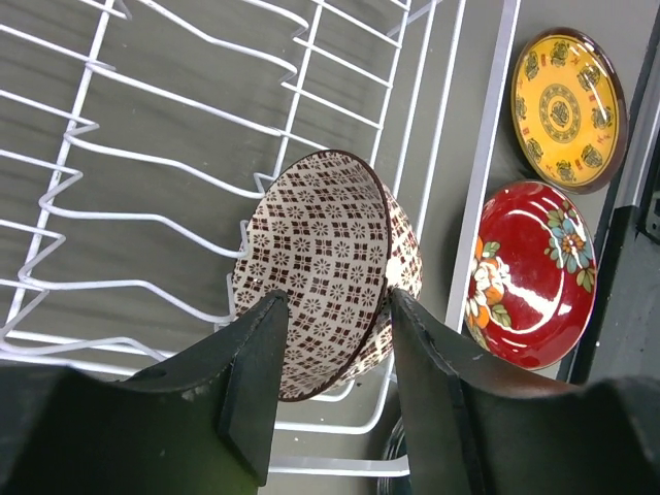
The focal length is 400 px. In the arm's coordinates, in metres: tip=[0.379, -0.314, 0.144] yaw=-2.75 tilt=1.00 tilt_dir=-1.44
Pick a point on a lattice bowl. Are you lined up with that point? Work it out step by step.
Lattice bowl: pixel (320, 248)
Going straight down, the gripper lands at: (292, 294)
Error right in the picture ≈ 0.013 m
Error up in the picture ≈ 0.025 m
Picture right, in the arm's axes = (cos(yaw), sin(yaw)) = (cos(-2.75), sin(-2.75)) = (-0.924, -0.382)
Picture up, in the arm's axes = (-sin(yaw), cos(yaw)) = (0.382, -0.924)
Move = error right · picture right + error up · picture up = 0.013 · (-0.924, -0.382) + 0.025 · (0.382, -0.924) = (-0.002, -0.028) m
New position = tip + move = (0.379, -0.314) + (-0.002, -0.028) = (0.377, -0.342) m
Length of the move = √((-0.002)² + (-0.028)²) = 0.028 m
Lined up (within 0.02 m)? 0.028 ≥ 0.02, so no
